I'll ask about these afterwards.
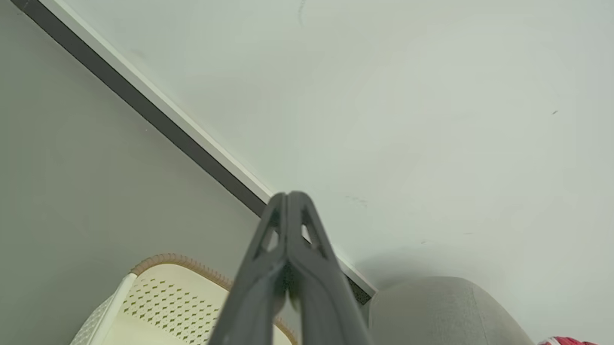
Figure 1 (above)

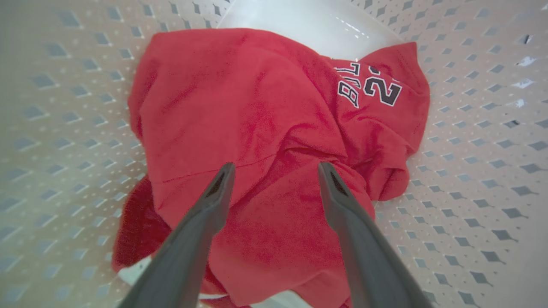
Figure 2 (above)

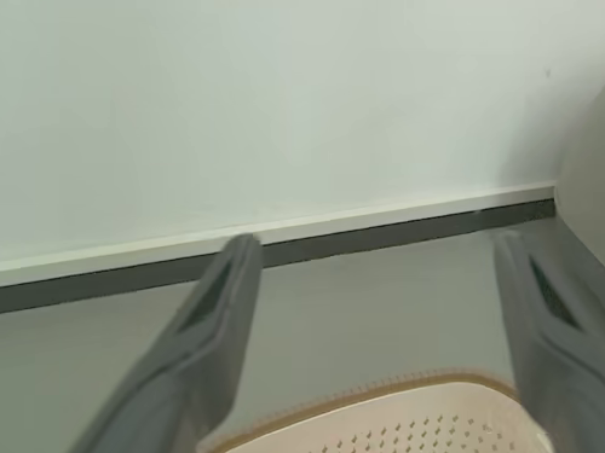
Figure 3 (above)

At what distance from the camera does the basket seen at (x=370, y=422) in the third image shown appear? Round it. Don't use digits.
forty-seven centimetres

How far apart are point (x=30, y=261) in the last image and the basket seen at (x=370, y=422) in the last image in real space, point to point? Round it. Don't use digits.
forty-one centimetres

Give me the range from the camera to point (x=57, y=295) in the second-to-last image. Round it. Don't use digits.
eleven centimetres

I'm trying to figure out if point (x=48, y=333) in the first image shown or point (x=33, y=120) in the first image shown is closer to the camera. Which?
point (x=48, y=333) in the first image shown

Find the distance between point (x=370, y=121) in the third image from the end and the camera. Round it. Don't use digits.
sixty-seven centimetres

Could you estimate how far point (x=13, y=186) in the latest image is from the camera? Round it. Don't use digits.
sixty-one centimetres

